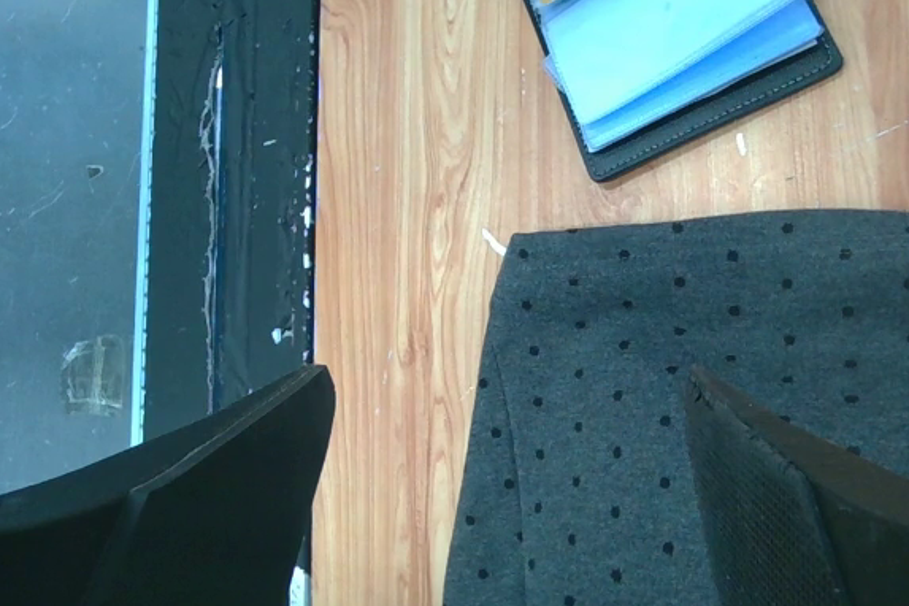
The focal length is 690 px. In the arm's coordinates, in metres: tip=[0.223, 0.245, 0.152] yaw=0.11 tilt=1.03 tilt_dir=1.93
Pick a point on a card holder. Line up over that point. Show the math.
Card holder: at (727, 91)
Where the gripper would land: (630, 379)
Offset right in the image ≈ 0.037 m
Offset up in the image ≈ 0.111 m
Image right, in the arm's axes = (cos(yaw), sin(yaw)) = (cos(0.11), sin(0.11)) = (0.994, 0.110)
Image up, in the arm's axes = (-sin(yaw), cos(yaw)) = (-0.110, 0.994)
Move = offset right * image right + offset up * image up = 0.037 * (0.994, 0.110) + 0.111 * (-0.110, 0.994) = (0.025, 0.114) m
Target = tip + move = (0.223, 0.245) + (0.025, 0.114) = (0.248, 0.359) m
Distance to move = sqrt(0.025^2 + 0.114^2) = 0.117 m
Lined up before the move (within 0.02 m)? 0.117 >= 0.02, so no
